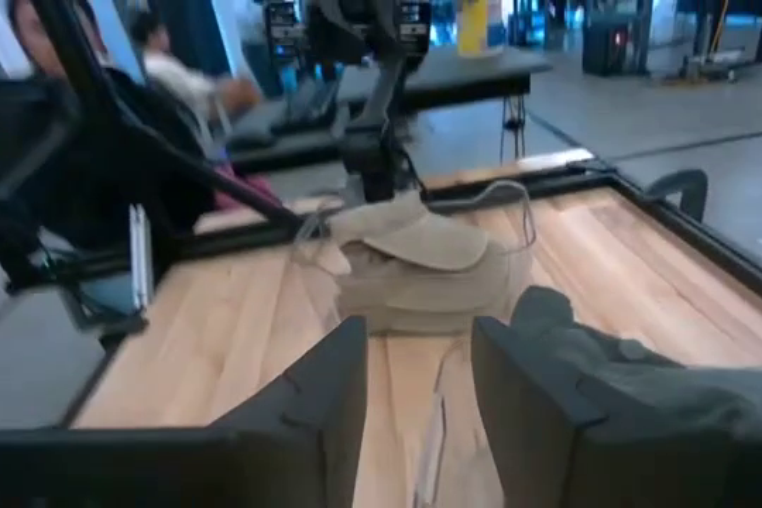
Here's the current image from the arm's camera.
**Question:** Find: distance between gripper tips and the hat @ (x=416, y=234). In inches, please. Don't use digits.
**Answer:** fifteen inches

